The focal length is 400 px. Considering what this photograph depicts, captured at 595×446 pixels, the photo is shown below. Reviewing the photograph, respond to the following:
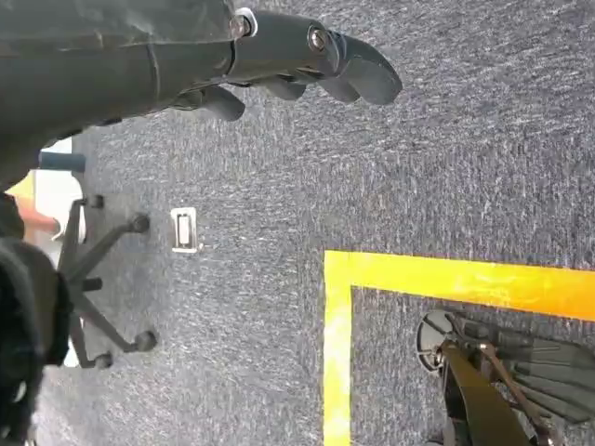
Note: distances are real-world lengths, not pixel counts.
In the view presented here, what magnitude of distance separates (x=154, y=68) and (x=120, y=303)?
4.433 feet

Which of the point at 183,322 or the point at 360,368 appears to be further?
the point at 183,322

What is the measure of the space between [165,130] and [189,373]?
0.720 m

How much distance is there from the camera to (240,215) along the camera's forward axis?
101.7 centimetres

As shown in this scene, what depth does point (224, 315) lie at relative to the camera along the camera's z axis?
1057mm

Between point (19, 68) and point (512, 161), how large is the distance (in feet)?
2.145

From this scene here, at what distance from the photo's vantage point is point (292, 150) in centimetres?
91.1

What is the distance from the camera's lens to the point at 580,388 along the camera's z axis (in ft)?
1.856

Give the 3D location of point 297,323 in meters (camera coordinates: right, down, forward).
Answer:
(-0.001, 0.232, 0.915)

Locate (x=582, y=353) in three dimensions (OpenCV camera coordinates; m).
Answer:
(0.418, 0.192, 0.571)

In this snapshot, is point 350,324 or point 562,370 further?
point 350,324

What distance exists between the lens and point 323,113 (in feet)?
2.804

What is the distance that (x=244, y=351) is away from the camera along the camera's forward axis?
1018 mm

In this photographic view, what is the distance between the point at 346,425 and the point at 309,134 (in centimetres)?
63.0

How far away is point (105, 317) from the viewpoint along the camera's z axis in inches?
56.73

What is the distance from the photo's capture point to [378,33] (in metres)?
0.772

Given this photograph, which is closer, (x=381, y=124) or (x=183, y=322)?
(x=381, y=124)

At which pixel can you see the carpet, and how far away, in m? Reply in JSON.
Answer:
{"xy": [504, 139], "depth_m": 0.639}
